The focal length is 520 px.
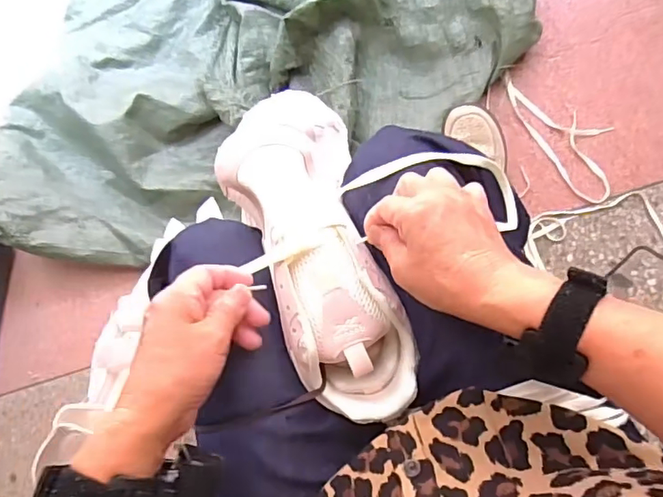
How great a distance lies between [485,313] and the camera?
0.984 feet

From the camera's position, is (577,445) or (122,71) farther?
(122,71)

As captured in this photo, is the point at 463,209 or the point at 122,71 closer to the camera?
the point at 463,209

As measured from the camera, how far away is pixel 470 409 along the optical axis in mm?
360

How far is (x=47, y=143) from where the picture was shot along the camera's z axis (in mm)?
957

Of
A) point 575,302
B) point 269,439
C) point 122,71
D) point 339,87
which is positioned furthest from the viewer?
point 122,71

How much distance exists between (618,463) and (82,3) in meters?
1.12

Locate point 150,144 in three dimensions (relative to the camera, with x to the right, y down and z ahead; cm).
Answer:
(-32.4, -18.4, 95.4)

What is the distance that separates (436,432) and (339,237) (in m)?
0.16

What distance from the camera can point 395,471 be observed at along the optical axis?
1.129ft

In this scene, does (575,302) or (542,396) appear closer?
(575,302)

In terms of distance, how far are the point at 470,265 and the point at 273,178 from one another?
0.582ft

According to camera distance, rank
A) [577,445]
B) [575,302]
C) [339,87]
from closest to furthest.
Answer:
[575,302] < [577,445] < [339,87]

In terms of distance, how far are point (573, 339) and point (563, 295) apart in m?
0.02

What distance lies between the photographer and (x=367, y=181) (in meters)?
0.41

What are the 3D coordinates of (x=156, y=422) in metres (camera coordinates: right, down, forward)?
(-0.099, 0.099, 0.288)

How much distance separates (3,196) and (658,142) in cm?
105.8

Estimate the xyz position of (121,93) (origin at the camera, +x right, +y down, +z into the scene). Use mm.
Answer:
(-363, -265, 926)

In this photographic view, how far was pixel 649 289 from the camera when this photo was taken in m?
0.81

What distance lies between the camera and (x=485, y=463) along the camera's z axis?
13.45 inches

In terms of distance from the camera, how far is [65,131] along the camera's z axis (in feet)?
3.09

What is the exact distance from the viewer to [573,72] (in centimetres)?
87.0

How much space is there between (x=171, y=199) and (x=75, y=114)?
0.21 meters
